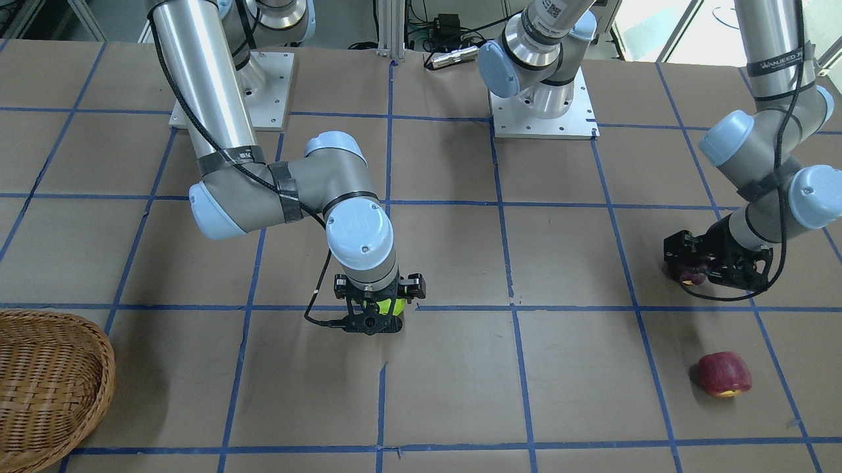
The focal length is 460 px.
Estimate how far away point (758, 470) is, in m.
0.746
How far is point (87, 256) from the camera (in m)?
0.874
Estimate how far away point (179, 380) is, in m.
0.772
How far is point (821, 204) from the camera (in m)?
0.577
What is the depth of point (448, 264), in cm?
90.4
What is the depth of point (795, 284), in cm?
91.7
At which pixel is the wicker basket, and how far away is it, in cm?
(58, 372), 75.2 cm
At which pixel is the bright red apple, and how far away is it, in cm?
(724, 374), 75.5 cm
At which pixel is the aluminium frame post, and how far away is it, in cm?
(391, 14), 108.6 cm
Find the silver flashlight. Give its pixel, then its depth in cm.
(454, 56), 118.2 cm
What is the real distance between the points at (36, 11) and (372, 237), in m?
2.911
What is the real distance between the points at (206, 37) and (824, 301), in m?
1.165
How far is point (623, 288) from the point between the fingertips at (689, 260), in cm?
13.4
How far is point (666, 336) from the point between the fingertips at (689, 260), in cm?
15.7
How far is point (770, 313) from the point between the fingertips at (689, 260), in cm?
18.9
